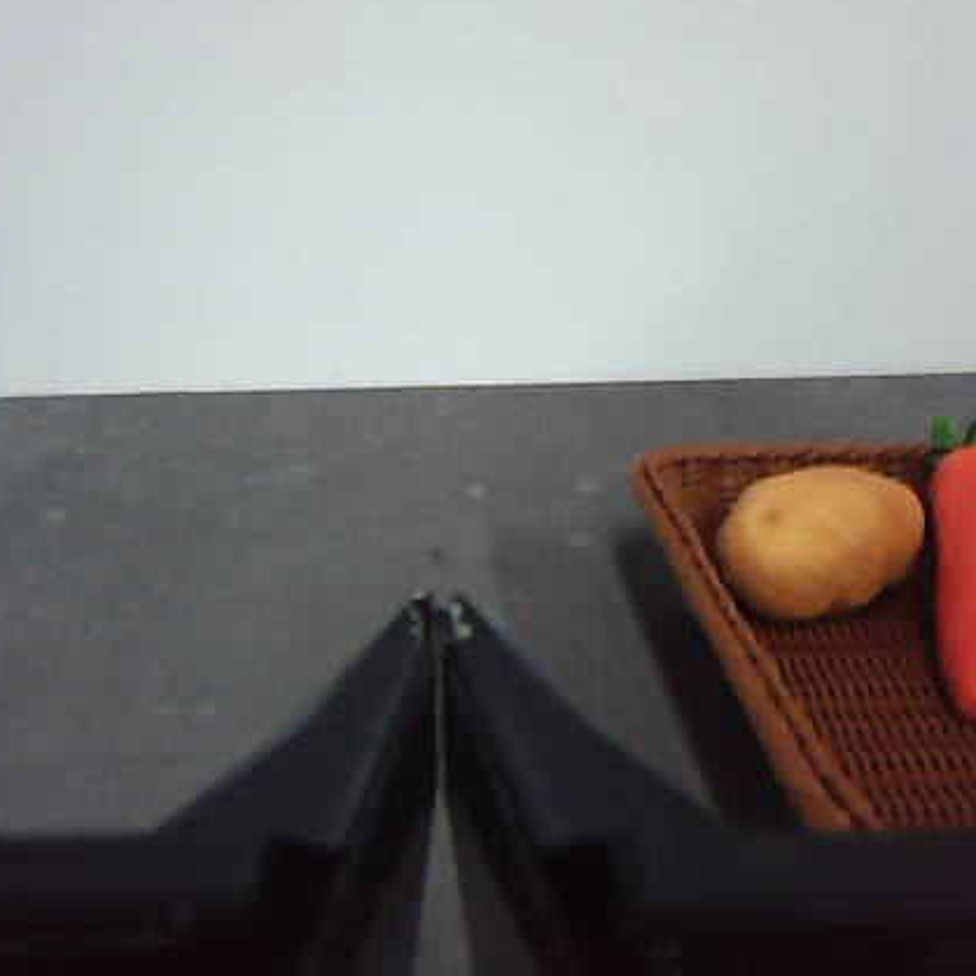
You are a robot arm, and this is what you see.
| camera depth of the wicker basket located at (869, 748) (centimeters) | 37.4 |
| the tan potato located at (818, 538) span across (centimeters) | 8.2 |
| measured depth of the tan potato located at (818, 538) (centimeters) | 42.8 |
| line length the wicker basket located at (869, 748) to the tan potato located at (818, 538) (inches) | 3.4 |
